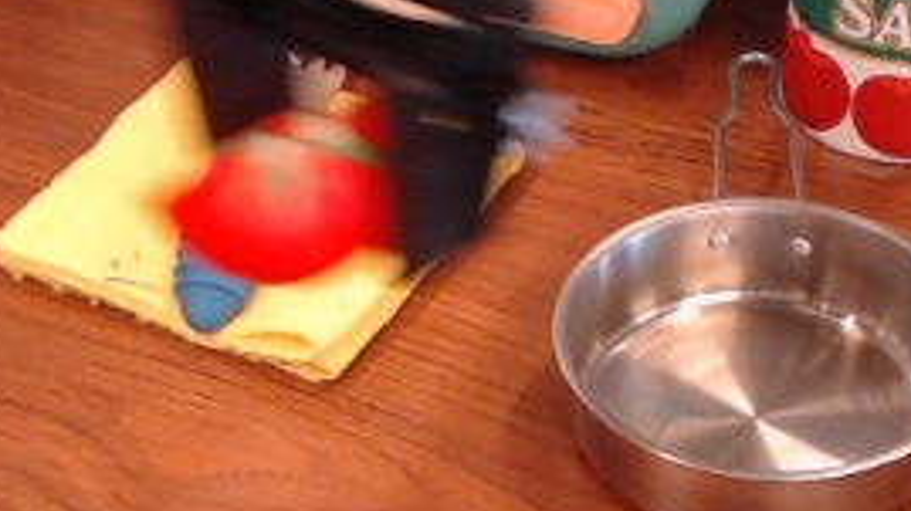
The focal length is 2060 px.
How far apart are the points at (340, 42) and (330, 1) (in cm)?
1.0
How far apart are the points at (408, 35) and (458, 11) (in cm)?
2.9
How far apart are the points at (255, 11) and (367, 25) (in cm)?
3.0
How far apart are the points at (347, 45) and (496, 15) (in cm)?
4.5
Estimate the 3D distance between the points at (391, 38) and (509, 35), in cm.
3.7
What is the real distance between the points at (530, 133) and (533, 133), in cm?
0.1
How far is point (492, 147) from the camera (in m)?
0.373
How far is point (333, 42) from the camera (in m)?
0.393
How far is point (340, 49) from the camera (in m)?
0.392
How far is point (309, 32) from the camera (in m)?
0.397
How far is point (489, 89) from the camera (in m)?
0.371
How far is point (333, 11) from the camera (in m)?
0.393
